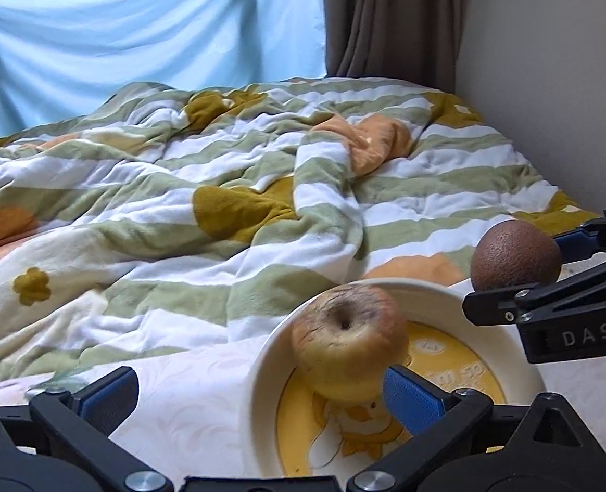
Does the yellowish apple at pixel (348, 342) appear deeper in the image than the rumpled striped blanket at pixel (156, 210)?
no

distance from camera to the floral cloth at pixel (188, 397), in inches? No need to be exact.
10 inches

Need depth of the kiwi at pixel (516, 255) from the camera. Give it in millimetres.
186 millimetres

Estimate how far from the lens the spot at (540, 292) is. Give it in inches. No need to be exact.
6 inches

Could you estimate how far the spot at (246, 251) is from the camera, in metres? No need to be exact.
0.59 metres

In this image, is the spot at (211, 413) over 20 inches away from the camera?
no

